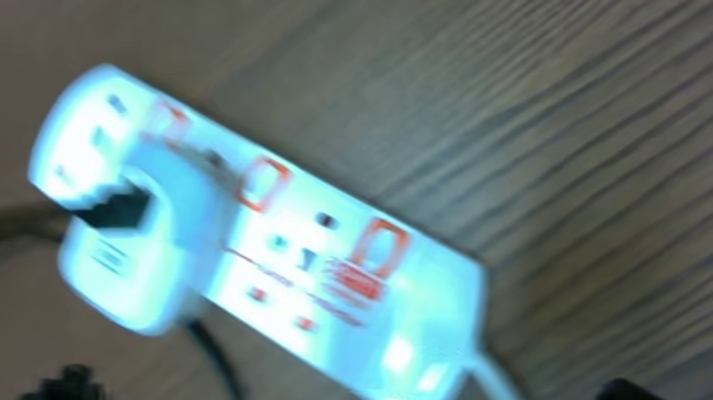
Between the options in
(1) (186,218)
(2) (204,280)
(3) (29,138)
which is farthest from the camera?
(3) (29,138)

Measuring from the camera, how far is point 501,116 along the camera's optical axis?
206 mm

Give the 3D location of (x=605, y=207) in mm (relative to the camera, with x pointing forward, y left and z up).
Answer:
(195, -96, -3)

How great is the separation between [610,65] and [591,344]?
10.8cm

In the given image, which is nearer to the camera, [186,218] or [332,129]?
[186,218]

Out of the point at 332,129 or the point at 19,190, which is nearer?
the point at 332,129

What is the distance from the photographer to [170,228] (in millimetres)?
176

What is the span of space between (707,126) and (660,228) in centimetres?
4.1

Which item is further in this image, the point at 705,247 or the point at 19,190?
the point at 19,190

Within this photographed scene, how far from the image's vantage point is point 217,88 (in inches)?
9.41

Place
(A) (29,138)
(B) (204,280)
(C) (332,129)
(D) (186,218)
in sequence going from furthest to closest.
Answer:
(A) (29,138)
(C) (332,129)
(B) (204,280)
(D) (186,218)

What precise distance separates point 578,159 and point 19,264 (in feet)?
0.90

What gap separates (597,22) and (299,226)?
0.14 m

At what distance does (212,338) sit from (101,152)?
97 millimetres

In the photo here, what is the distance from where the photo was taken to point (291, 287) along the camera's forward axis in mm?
199

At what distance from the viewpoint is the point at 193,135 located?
0.707ft

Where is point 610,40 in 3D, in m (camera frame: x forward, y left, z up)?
(0.198, -0.098, 0.062)

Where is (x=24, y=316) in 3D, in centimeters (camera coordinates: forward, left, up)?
(26.1, 17.2, -6.0)

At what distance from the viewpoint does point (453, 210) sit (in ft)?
0.69

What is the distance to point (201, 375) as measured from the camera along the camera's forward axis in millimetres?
234

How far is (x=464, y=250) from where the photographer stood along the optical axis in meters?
0.21

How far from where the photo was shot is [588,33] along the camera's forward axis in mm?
200

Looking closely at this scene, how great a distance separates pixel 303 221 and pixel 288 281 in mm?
24
